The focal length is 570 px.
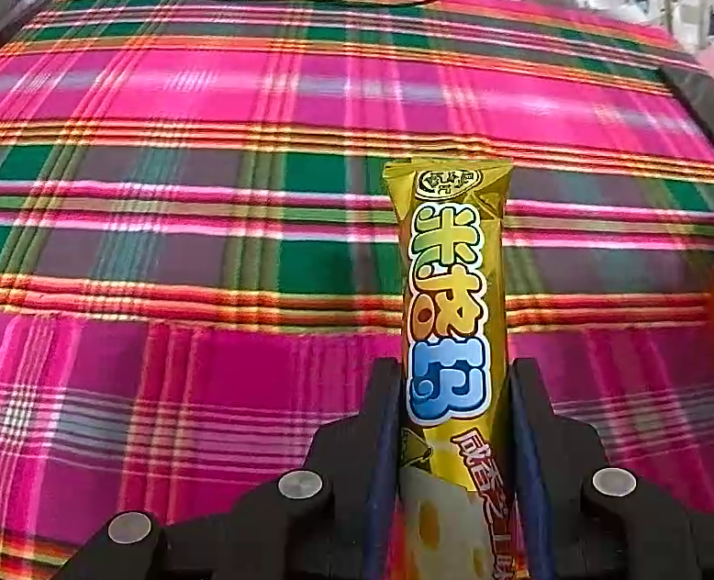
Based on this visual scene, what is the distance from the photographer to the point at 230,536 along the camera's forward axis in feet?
0.24

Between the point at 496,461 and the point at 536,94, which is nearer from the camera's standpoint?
the point at 496,461

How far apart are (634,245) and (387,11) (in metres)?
0.36

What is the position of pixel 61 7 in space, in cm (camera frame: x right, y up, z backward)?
(-33.0, 28.4, -48.9)

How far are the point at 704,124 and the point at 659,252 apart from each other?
21.0cm

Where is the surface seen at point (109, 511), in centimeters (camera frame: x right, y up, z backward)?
(-9.6, -8.5, -18.9)

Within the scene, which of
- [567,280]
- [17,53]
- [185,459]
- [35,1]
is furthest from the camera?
[35,1]

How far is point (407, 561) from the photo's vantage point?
98mm

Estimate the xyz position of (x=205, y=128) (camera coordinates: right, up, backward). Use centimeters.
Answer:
(-10.2, 10.2, -35.1)

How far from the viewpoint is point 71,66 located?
400 millimetres

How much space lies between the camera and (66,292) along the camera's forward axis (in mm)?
254

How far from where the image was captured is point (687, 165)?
0.38 m

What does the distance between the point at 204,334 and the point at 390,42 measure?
337 millimetres

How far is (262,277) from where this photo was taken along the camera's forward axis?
0.894 feet

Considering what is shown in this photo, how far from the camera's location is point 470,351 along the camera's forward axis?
4.34 inches

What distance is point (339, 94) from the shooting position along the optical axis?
15.49 inches

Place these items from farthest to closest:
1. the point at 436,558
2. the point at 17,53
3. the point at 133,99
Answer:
the point at 17,53
the point at 133,99
the point at 436,558

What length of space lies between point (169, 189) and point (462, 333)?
0.24 metres

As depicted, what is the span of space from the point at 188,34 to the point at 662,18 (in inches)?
27.32

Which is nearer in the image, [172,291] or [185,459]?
[185,459]

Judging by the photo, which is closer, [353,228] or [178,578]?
[178,578]

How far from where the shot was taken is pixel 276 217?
0.30 m

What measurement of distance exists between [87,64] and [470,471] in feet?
1.47
